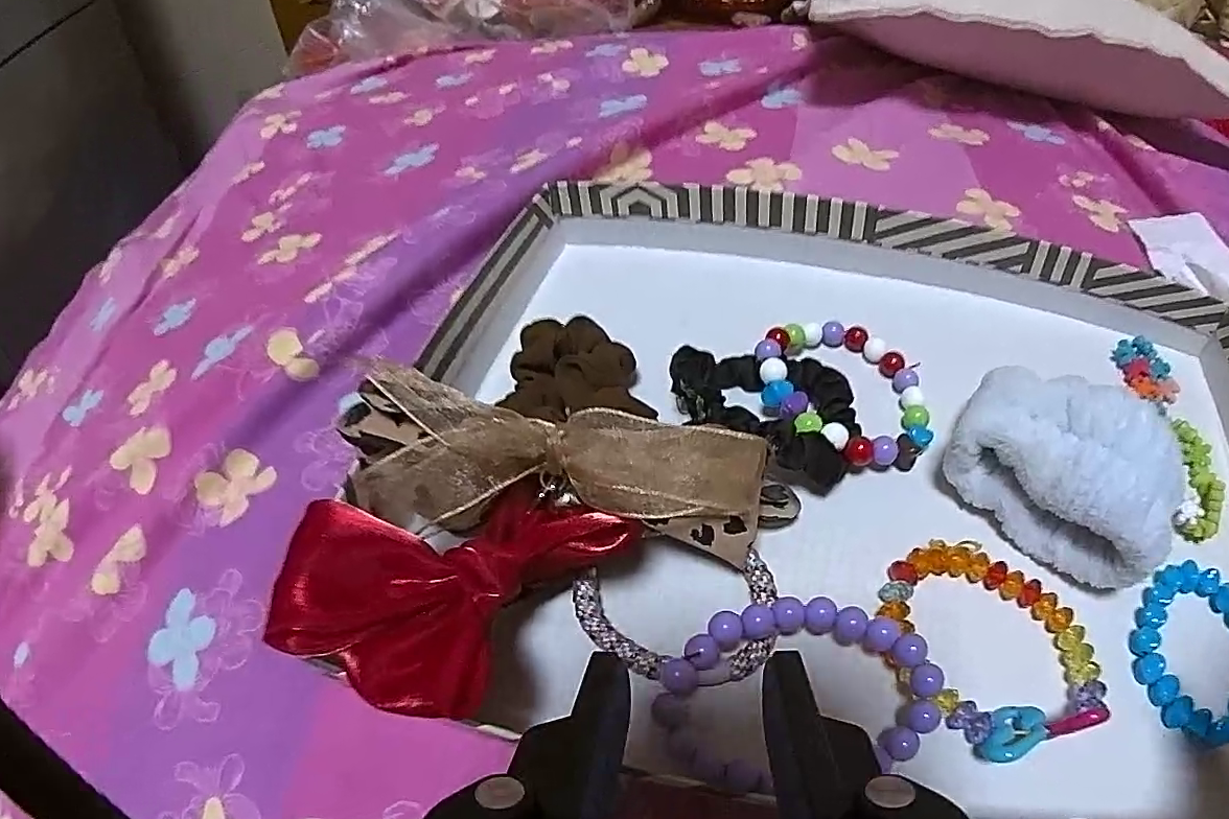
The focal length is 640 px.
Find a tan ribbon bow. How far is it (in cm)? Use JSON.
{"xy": [625, 467], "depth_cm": 17.0}
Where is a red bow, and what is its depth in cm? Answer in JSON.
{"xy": [364, 594], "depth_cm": 14.9}
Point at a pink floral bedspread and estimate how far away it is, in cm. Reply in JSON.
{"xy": [155, 458], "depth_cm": 21.7}
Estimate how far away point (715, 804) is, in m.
0.159
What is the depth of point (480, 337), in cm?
23.5
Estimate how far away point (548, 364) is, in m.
0.213
